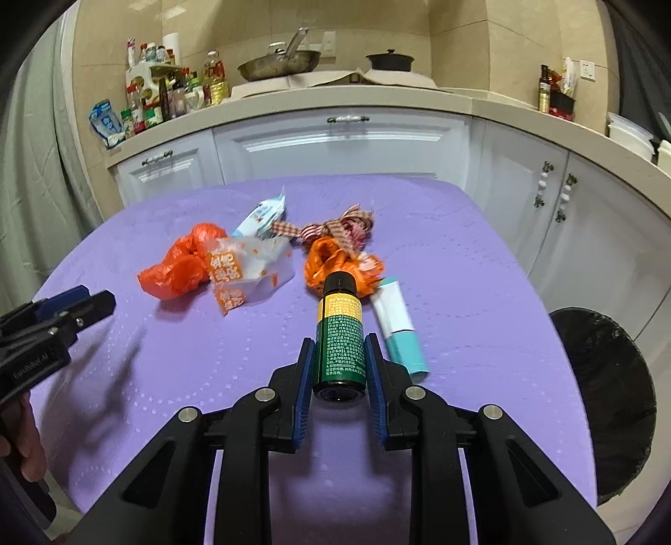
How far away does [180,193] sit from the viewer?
1.493 feet

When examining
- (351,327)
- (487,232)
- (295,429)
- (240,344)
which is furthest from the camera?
(487,232)

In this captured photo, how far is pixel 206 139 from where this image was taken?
599 millimetres

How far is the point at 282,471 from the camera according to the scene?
0.10 m

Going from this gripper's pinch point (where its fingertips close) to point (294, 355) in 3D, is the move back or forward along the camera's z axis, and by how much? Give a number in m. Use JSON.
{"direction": "forward", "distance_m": 0.031}

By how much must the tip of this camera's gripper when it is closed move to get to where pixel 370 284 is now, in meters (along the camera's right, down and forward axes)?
(0.021, -0.035, 0.049)

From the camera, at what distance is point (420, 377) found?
136 millimetres

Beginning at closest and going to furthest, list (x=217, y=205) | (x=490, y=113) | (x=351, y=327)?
(x=351, y=327) → (x=217, y=205) → (x=490, y=113)

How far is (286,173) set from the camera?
2.352ft

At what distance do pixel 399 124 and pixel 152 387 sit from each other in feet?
2.67

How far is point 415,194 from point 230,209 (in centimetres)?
27.1

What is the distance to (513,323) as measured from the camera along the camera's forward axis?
16.4 cm

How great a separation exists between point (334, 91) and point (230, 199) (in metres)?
0.46

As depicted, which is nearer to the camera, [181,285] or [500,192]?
[181,285]

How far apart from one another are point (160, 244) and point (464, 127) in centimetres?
87.9

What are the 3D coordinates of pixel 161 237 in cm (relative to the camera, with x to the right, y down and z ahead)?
(-25.8, -6.5, 30.6)

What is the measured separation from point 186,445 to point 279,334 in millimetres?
123

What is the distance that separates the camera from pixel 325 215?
302mm

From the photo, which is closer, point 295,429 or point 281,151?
point 295,429

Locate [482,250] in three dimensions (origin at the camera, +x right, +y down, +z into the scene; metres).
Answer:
(0.147, -0.033, 0.235)

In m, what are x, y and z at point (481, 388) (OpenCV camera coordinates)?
(0.086, 0.064, 0.130)

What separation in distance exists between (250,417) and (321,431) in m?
0.07

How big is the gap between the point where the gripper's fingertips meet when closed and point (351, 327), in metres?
0.02

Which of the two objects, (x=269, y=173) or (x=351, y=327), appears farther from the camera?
(x=269, y=173)

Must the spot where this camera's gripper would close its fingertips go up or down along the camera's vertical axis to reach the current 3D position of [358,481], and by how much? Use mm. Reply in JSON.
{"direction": "down", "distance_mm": 62}

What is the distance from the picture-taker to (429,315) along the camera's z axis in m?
0.18

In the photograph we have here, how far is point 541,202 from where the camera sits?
1.473 feet
